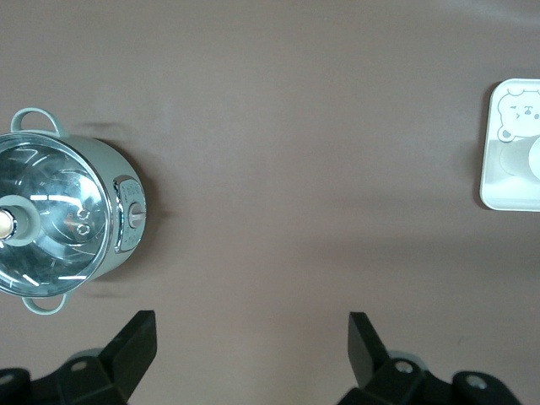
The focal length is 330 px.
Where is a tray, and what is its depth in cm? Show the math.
Location: (509, 170)
Endpoints: (509, 79), (509, 210)
Size in the image = 210 - 79 = 131 px
Actual size ≈ 22.2 cm
Depth = focal length · actual size / size in the image = 330 · 22.2 / 131 = 55.9 cm
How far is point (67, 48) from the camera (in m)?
0.567
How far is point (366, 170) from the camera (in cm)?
57.7
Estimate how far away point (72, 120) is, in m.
0.582
